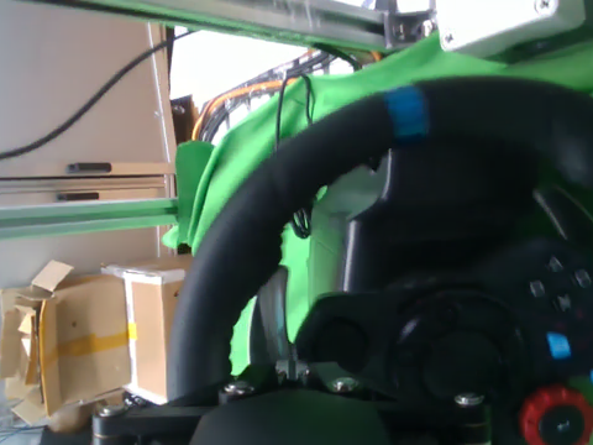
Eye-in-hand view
Query: Along the optical axis, what's the offset from the red dial seen at (555, 409) to the point at (117, 73), in cm?
Result: The point at (117, 73) is 163.1 cm farther back.
Query: Would you say the point at (84, 187) or the blue strip seen at (405, 111) is farther from the camera?
Result: The point at (84, 187), by depth.
Query: Please report the distance between the lens and the point at (425, 71). In cm, please.
Result: Depth: 43.9 cm.
